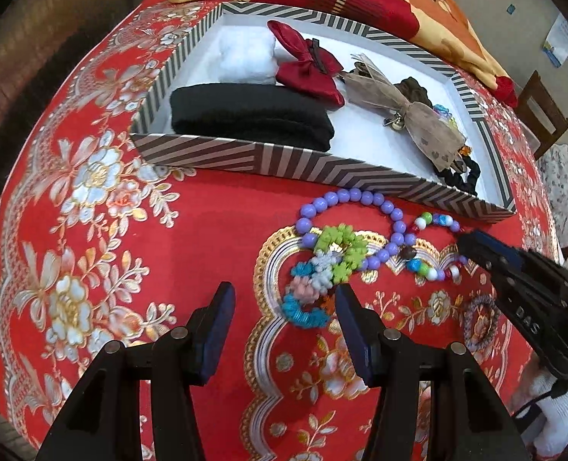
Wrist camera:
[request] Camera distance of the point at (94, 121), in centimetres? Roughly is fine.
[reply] 15 centimetres
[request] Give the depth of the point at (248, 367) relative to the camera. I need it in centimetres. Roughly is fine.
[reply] 12 centimetres
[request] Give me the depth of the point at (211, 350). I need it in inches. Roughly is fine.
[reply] 3 inches
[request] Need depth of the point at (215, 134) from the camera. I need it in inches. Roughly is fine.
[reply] 5 inches
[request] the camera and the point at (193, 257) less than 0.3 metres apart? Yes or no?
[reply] yes
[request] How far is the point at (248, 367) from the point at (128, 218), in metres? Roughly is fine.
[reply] 0.12 metres
